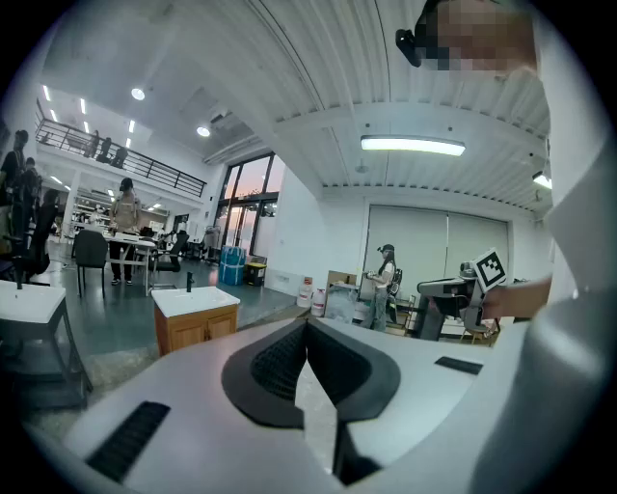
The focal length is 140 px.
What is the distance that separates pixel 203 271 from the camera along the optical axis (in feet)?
12.274

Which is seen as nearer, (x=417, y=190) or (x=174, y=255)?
(x=174, y=255)

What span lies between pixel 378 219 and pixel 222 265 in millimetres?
3763

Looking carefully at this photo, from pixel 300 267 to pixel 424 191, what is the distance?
3.281 meters

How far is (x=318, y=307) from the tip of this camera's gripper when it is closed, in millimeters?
2867

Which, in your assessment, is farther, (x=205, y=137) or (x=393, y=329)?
(x=205, y=137)

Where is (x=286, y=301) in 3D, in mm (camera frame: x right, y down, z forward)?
(-388, 1046, 2812)

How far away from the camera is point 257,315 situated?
77.20 inches

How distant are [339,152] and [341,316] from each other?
9.055ft

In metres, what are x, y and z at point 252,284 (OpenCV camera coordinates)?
(-1.348, 0.868, 3.462)

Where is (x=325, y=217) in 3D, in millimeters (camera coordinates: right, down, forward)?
(450, -749, 3357)

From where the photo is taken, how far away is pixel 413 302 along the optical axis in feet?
7.459

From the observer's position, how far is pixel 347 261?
9.965 feet

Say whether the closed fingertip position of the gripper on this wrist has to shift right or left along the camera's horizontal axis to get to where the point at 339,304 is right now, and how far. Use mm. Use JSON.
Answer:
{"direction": "right", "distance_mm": 586}

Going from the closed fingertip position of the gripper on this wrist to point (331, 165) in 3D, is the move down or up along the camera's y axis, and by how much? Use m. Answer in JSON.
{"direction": "up", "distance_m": 1.587}

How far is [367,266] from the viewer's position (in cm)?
299.1

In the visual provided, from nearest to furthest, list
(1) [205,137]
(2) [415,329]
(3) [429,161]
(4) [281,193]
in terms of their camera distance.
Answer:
(3) [429,161]
(2) [415,329]
(4) [281,193]
(1) [205,137]

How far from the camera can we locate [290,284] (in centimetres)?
332.7

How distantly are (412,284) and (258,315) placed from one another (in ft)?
9.762

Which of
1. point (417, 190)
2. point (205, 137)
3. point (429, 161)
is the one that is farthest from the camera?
point (205, 137)

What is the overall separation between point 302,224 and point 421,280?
9.801 ft

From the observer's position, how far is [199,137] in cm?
443.5

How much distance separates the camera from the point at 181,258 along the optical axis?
4751 mm

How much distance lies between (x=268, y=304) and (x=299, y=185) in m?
3.033

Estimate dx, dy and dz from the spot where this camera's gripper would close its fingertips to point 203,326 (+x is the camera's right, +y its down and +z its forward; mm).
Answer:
(-733, 495, 728)

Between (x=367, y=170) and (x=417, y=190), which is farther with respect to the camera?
(x=417, y=190)

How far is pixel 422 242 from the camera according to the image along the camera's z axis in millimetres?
2618
